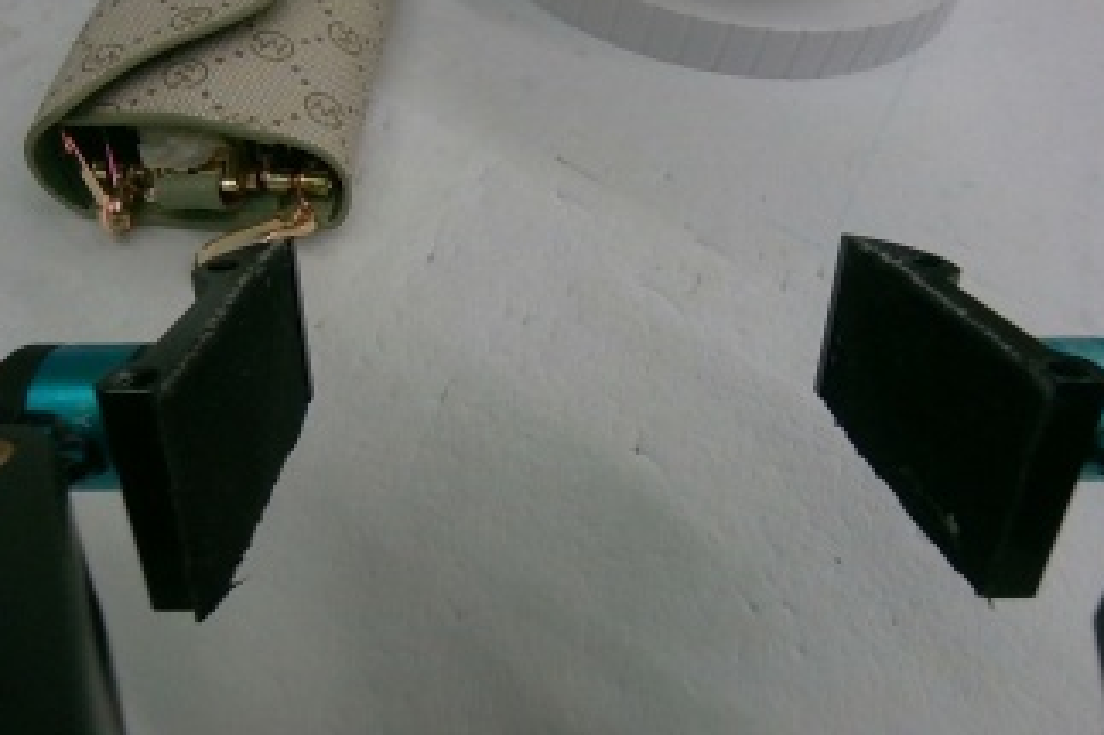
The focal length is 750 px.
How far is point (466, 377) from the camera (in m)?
0.143
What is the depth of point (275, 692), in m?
0.110
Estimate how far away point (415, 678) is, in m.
0.113
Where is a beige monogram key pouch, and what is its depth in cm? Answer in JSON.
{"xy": [199, 114], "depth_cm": 13.8}
